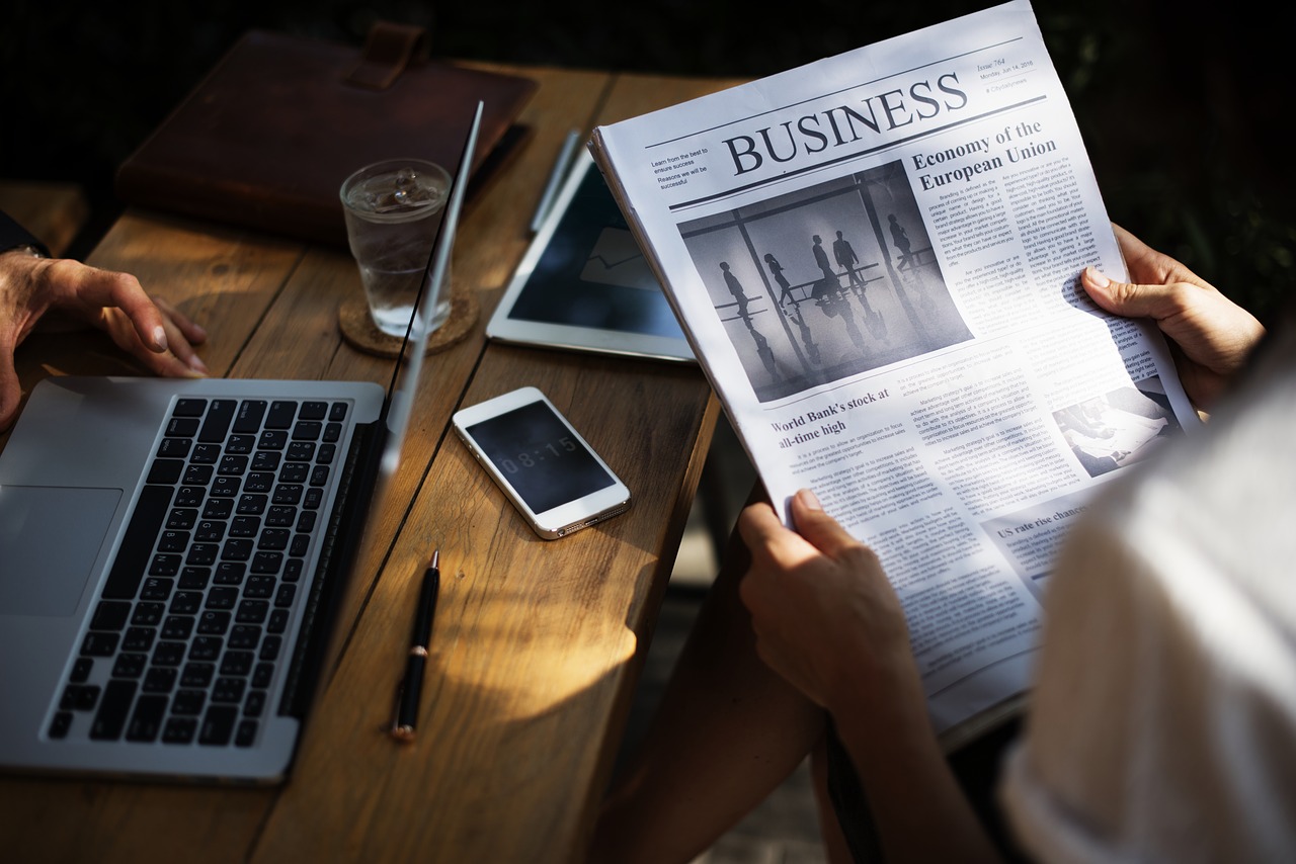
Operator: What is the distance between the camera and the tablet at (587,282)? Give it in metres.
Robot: about 1.078 metres
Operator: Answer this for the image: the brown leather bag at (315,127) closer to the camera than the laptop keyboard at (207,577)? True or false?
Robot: false
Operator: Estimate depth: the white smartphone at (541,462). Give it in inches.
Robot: about 37.9 inches
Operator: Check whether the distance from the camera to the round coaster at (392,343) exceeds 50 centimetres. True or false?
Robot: true
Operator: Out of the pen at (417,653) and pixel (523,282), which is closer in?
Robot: the pen at (417,653)
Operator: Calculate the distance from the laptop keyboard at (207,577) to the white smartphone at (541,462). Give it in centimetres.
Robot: about 21.8 centimetres
